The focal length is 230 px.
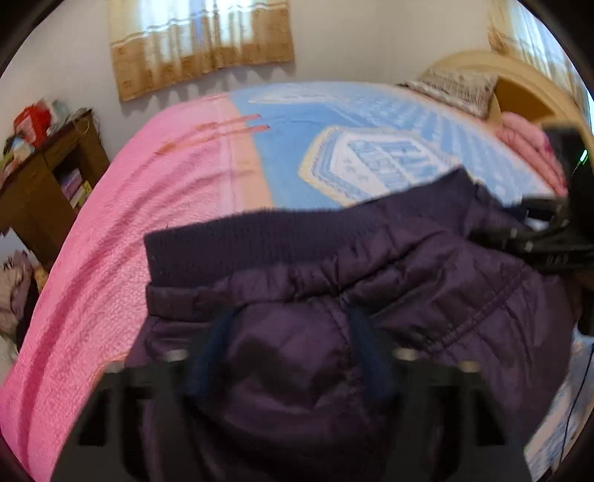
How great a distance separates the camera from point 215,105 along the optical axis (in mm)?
669

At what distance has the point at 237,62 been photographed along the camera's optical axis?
123.3cm

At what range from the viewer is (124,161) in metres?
0.405

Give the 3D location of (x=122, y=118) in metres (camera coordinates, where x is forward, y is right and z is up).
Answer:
(1.241, -1.367, 1.093)

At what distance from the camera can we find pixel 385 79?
1.537 metres

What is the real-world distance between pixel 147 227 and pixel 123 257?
50 millimetres

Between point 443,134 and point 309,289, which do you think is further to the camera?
point 443,134

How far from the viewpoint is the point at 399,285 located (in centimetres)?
13.7

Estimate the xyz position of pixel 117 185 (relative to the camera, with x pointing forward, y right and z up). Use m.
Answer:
(0.326, -0.325, 0.126)

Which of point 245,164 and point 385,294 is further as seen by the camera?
point 245,164

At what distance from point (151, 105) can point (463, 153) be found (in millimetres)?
1990

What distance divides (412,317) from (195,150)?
0.439 metres

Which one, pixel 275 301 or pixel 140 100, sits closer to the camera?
pixel 275 301

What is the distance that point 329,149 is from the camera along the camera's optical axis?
364mm

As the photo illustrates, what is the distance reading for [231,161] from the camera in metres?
0.351

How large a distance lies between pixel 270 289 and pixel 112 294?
17.2 cm

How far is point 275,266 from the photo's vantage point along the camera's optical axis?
15.2 cm

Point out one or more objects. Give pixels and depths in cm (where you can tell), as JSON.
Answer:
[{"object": "bed", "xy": [130, 222], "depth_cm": 24.9}, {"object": "ribbed knit hem", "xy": [259, 244], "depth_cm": 15.6}, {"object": "pillow", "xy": [456, 88]}, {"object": "dark purple quilted jacket", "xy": [334, 296], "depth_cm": 14.9}]
